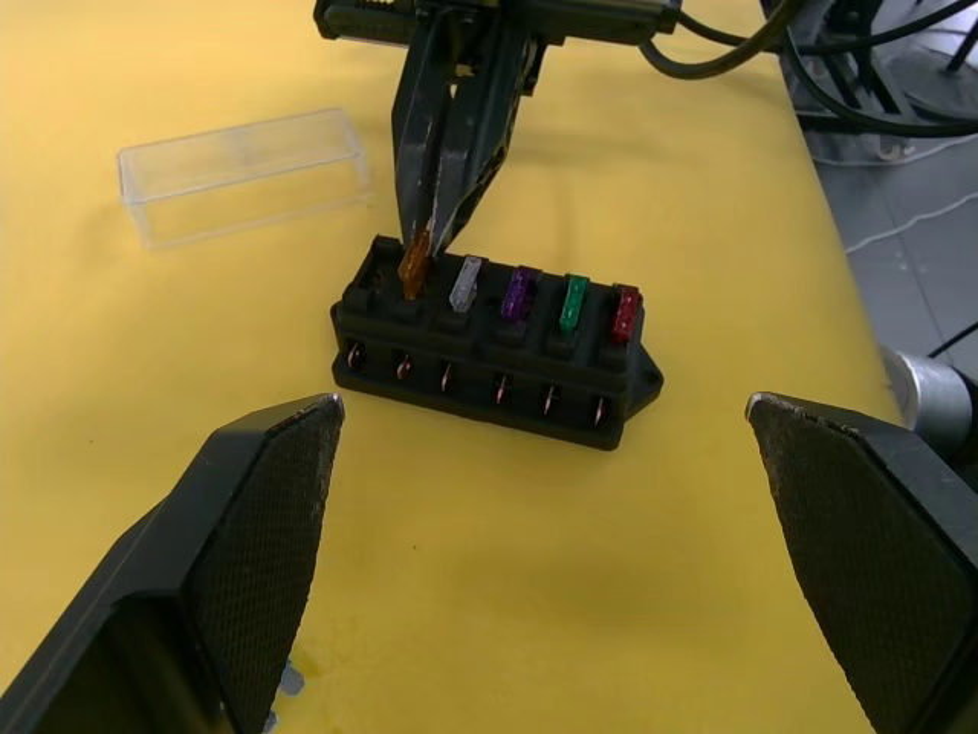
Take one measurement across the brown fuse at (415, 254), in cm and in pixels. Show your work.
Actual size ≈ 2.0 cm
Edge pixels: (405, 298), (422, 230)
Apparent size = √((422 - 405)² + (298 - 230)²) = 70 px
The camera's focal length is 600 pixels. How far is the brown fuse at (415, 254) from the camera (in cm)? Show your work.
Depth = focal length × actual size / apparent size = 600 × 2.0 / 70 = 17.1 cm
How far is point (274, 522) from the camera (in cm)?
7.5
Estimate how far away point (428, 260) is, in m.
0.170
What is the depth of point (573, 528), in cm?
16.5
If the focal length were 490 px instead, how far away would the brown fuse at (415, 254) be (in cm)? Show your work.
Depth = focal length × actual size / apparent size = 490 × 2.0 / 70 = 14.0 cm
